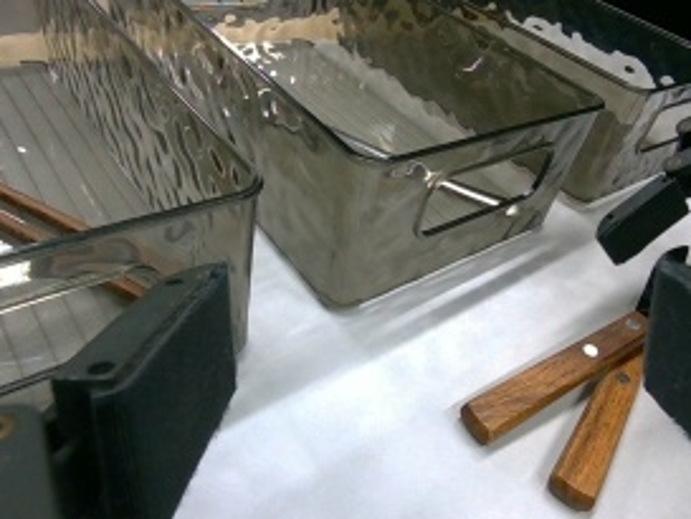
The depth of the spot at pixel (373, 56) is 403 mm.
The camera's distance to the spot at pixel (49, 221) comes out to 240 mm.
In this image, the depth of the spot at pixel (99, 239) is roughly 139 mm.
